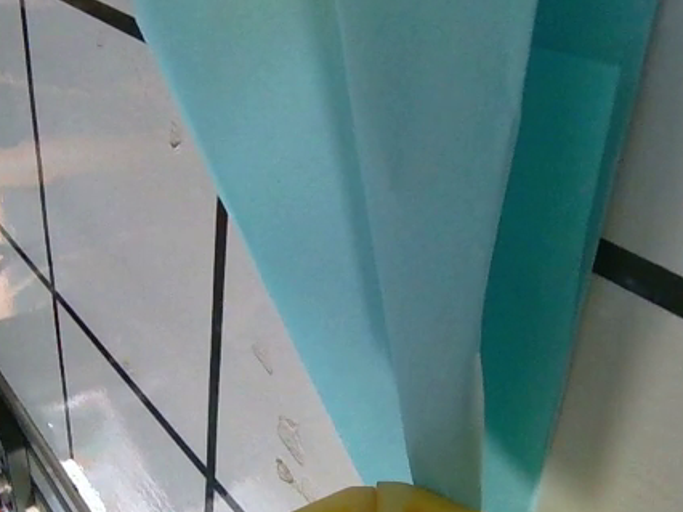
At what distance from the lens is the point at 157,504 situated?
193mm

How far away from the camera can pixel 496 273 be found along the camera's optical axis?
0.08 meters

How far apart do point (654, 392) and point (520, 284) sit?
1.9cm

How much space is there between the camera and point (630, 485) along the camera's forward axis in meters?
0.07

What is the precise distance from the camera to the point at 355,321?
98mm

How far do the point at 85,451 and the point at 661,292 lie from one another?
0.23 metres

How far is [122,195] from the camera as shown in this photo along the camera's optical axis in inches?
6.14

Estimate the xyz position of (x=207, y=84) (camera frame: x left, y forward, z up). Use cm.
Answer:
(2.3, 11.1, 2.9)

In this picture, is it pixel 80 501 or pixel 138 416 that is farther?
pixel 80 501

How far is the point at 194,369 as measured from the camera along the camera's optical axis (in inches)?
5.89

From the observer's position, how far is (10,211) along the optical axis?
0.23 meters

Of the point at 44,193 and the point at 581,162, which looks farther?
the point at 44,193

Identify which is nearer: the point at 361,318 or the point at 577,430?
the point at 577,430

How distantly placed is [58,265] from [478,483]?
16.6 cm

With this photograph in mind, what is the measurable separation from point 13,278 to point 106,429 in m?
0.08

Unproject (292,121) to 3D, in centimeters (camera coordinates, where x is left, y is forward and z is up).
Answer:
(0.7, 9.7, 2.0)

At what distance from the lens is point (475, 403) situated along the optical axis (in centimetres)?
8.2

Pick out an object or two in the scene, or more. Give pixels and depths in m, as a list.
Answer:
- folded paper (377, 137): 0.079 m
